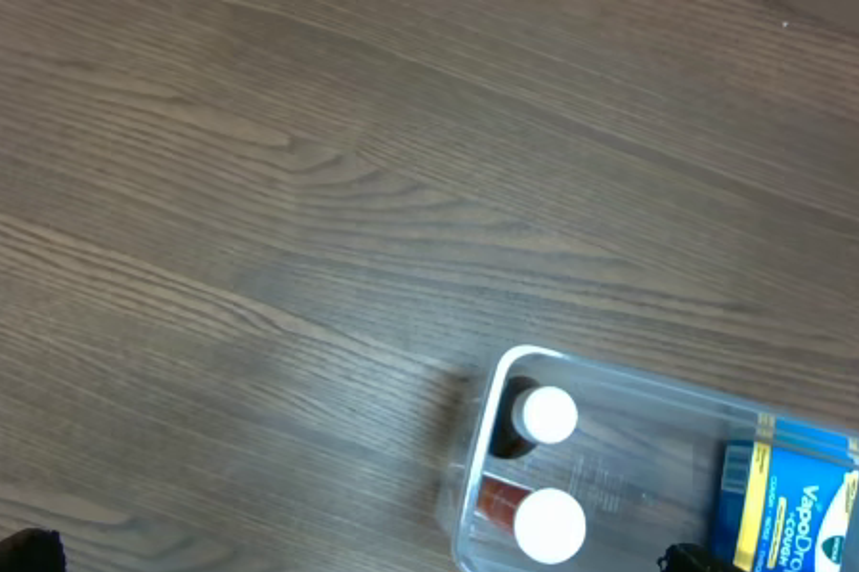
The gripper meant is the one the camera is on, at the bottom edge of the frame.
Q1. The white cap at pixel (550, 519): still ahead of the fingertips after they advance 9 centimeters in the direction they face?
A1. Yes.

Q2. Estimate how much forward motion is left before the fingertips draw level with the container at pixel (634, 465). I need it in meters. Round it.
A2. About 0.29 meters.

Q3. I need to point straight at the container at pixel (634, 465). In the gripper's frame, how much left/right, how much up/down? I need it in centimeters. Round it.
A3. Right: 20 centimeters / down: 20 centimeters.

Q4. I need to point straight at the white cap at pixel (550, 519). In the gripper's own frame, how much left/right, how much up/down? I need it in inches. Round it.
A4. Right: 4 inches / down: 5 inches.

